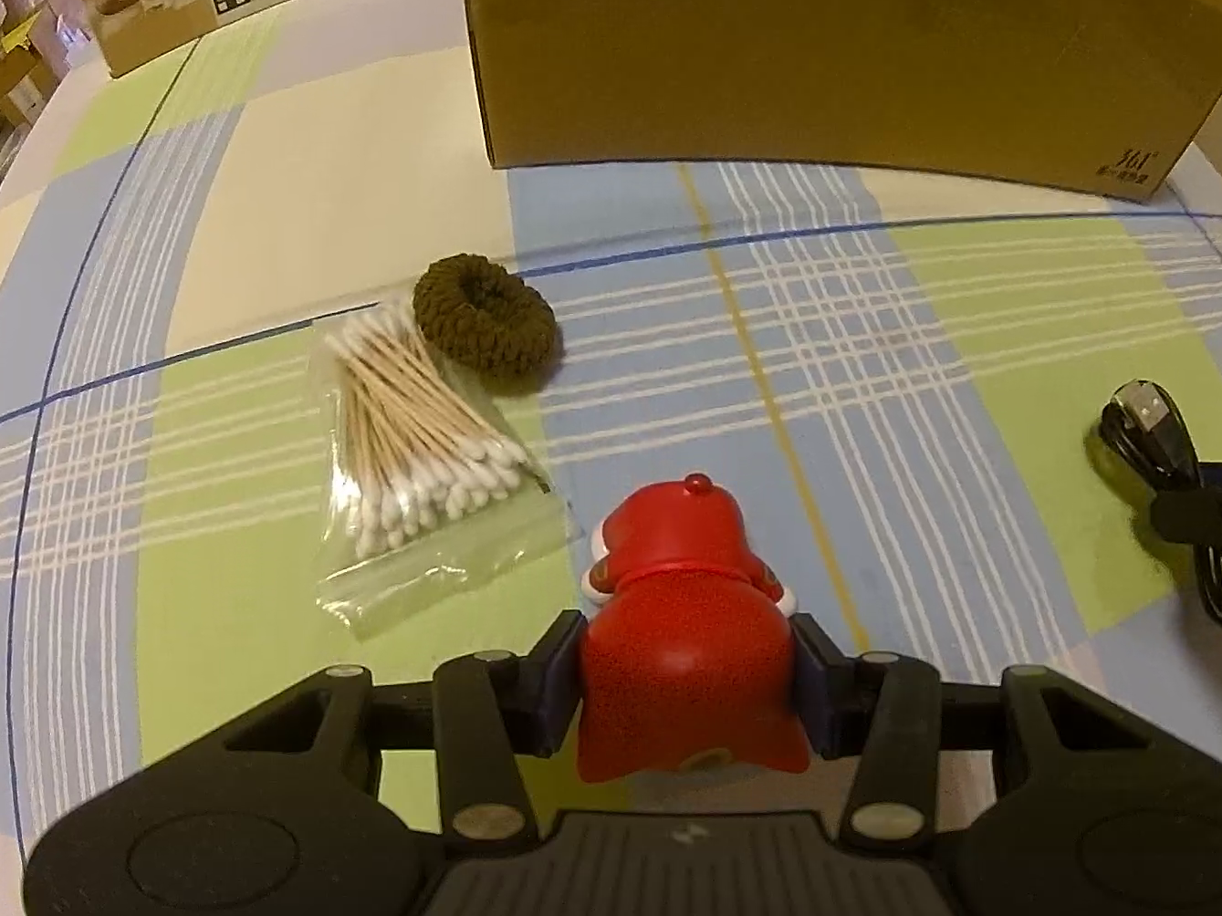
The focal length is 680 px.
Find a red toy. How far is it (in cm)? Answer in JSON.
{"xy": [690, 650], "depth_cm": 11.9}
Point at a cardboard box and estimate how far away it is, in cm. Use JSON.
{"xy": [974, 28], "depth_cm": 19.8}
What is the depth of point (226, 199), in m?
0.235
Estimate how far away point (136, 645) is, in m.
0.154
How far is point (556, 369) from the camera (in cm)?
21.0
